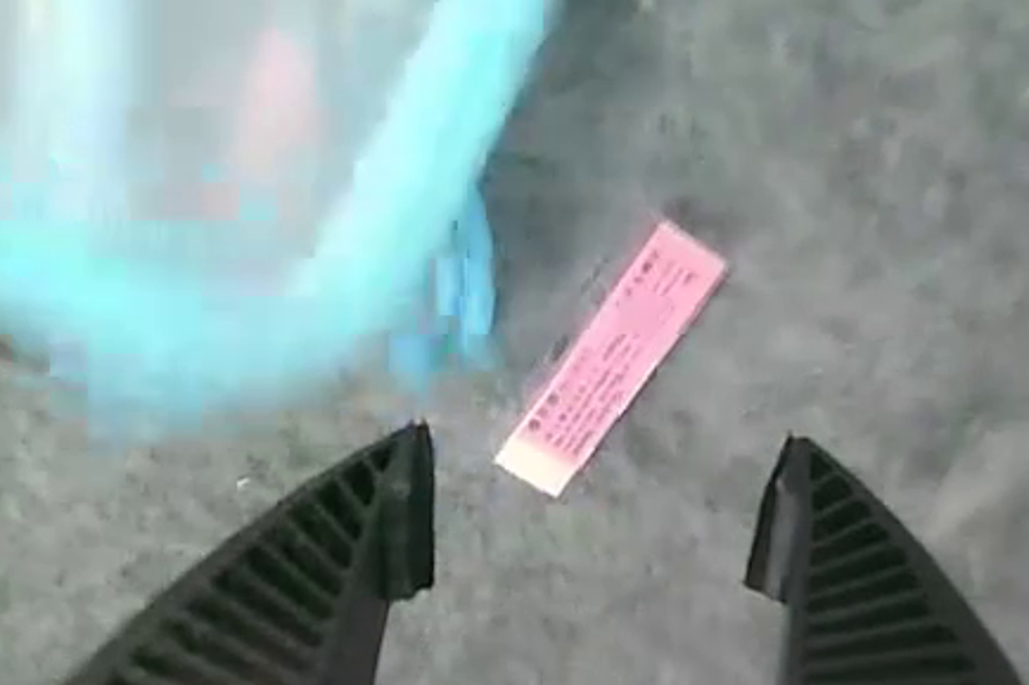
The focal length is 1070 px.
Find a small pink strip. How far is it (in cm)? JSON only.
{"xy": [610, 359], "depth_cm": 21.0}
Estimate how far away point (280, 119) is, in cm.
20.9
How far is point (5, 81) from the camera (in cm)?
20.5
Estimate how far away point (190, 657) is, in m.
0.092
